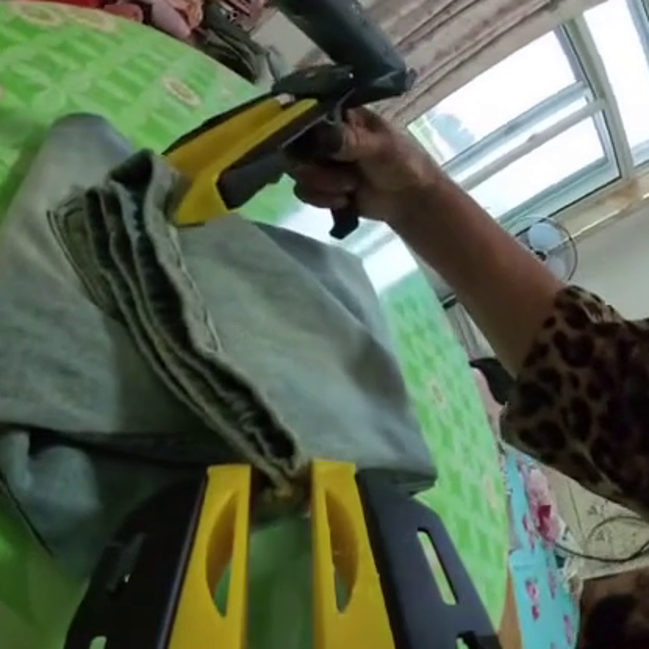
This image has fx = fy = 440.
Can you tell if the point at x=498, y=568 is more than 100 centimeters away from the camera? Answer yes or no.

No

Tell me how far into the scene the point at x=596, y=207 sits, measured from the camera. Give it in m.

It's about 3.174 meters away.

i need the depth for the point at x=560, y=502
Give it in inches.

The depth is 103.2 inches.

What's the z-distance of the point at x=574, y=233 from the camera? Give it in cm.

Somewhere near 321.8 centimeters.

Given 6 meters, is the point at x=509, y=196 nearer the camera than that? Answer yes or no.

Yes

